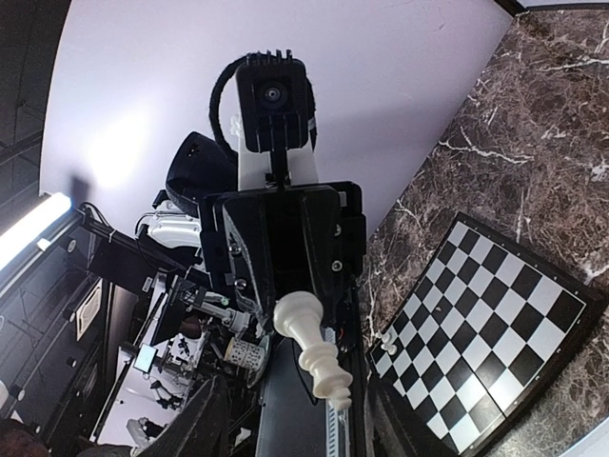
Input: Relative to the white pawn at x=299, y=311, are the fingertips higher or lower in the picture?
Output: lower
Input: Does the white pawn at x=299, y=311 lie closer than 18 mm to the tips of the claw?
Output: no
